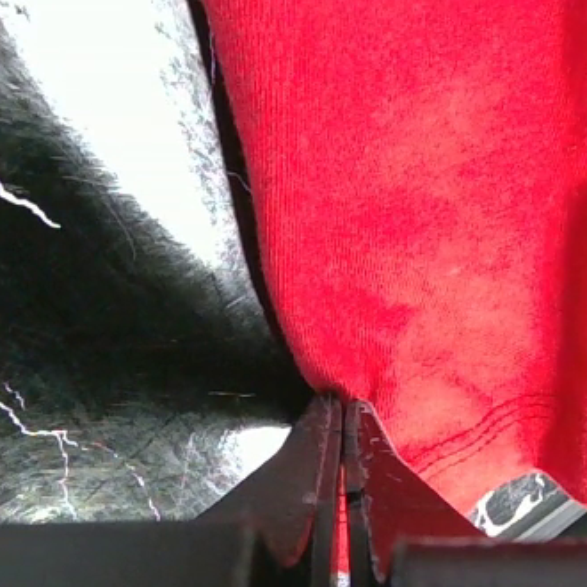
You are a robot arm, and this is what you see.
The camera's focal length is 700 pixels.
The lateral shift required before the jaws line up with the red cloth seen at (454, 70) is 2 cm right.
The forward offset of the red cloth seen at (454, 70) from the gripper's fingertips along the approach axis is 4 cm.
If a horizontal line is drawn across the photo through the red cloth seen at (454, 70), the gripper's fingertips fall below it.
